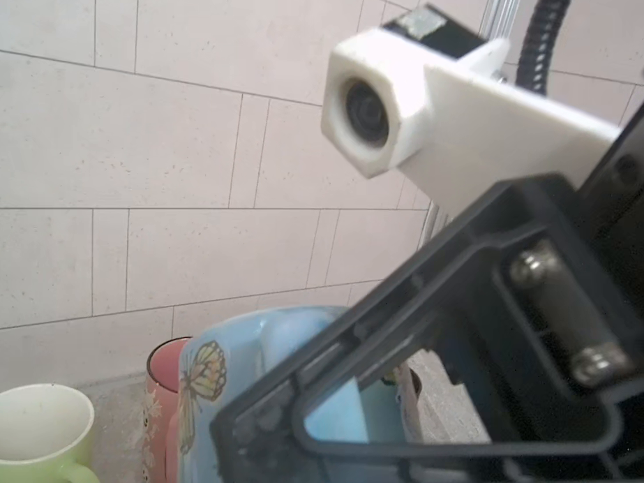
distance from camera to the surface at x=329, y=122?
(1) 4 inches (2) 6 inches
(2) 6 inches
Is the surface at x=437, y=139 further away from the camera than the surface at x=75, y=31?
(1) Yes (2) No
(2) No
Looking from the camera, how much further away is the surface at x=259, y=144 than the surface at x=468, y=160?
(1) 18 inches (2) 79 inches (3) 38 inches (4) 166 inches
(1) 18 inches
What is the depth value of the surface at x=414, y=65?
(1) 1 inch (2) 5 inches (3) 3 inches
(2) 5 inches
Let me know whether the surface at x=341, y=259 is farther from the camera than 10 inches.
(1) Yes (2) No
(1) Yes
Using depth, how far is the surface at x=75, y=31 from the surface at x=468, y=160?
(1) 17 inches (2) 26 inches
(1) 17 inches
